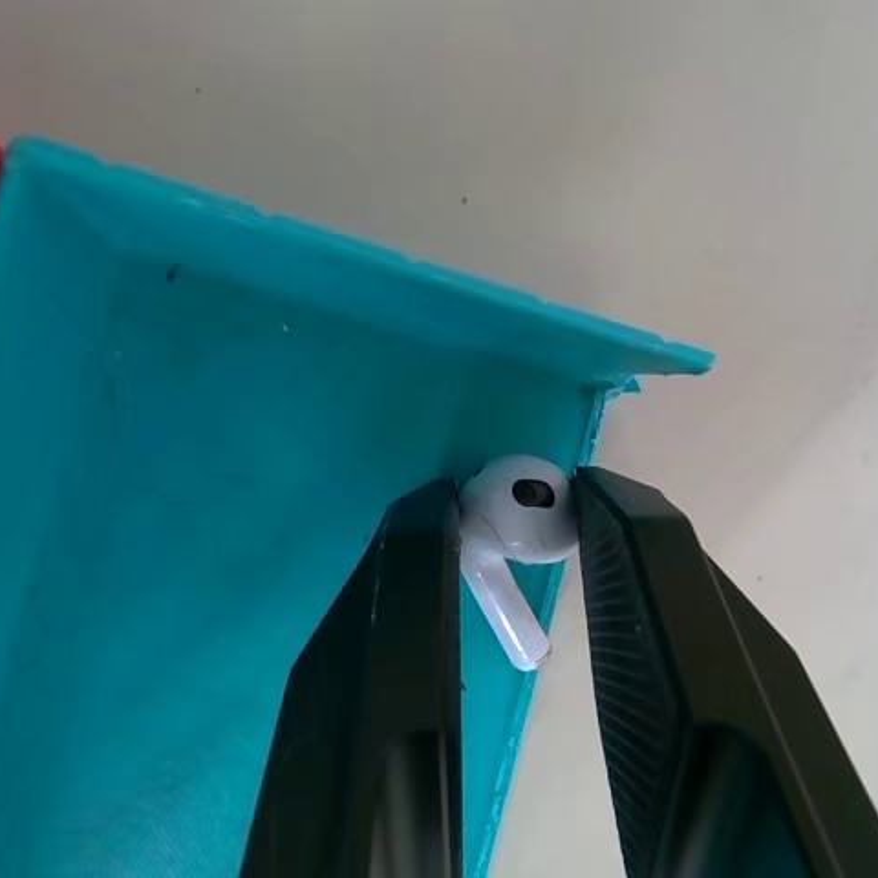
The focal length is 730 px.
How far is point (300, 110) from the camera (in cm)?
10.7
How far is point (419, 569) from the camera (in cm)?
7.3
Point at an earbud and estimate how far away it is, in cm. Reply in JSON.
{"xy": [514, 503], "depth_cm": 9.9}
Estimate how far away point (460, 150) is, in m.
0.114
